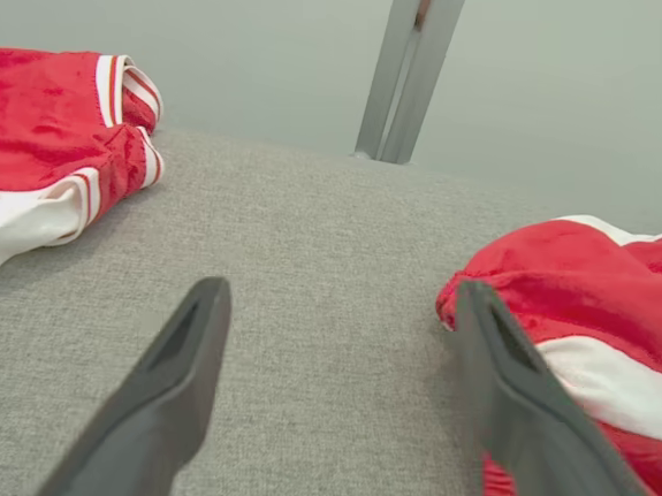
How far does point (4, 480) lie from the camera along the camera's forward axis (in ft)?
0.556

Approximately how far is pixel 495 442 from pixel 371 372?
156mm

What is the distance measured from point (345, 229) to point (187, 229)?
0.300 ft

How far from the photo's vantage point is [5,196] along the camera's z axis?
0.811 ft

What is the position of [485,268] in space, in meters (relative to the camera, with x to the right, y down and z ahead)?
(0.071, 0.009, 0.258)

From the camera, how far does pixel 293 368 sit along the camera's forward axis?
0.231m

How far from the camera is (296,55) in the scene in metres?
0.687

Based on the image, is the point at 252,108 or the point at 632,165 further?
the point at 632,165

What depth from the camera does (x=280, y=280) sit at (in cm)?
27.5

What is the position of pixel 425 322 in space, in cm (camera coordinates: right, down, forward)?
(4.6, 3.6, 27.3)

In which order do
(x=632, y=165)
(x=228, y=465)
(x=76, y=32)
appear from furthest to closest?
(x=632, y=165), (x=76, y=32), (x=228, y=465)

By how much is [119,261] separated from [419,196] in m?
0.213

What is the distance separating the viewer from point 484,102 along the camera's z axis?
2.401ft

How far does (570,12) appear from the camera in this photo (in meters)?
0.676

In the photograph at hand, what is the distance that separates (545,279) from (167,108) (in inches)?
23.54

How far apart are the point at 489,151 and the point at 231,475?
668 mm

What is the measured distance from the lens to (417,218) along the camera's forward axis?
0.363 m

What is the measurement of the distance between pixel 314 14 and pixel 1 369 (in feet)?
1.867

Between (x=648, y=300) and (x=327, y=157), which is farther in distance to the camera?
(x=327, y=157)

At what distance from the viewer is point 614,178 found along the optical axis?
2.660 ft

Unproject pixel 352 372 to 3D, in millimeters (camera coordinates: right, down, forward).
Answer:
(9, 53, 236)

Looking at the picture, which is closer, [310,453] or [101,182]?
[310,453]

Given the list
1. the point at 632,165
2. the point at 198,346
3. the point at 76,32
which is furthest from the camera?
the point at 632,165
